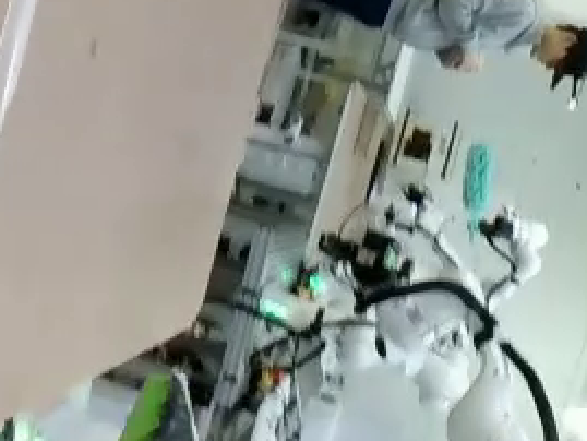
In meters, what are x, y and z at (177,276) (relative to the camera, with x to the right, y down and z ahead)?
(-0.208, 0.101, 1.406)

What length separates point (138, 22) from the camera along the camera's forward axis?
3.046 ft

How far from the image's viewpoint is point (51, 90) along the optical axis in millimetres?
750

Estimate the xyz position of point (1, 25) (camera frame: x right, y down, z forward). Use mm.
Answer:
(-187, -119, 467)

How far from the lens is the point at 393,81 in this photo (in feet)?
10.642

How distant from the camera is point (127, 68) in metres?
0.938

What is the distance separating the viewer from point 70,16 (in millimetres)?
755

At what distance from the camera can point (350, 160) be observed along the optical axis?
2.892 metres

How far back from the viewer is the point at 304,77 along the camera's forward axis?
333.6cm

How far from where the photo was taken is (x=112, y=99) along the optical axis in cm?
91.6

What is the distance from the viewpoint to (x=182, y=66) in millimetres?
1129

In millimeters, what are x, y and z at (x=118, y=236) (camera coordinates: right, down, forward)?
(-237, 24, 1058)
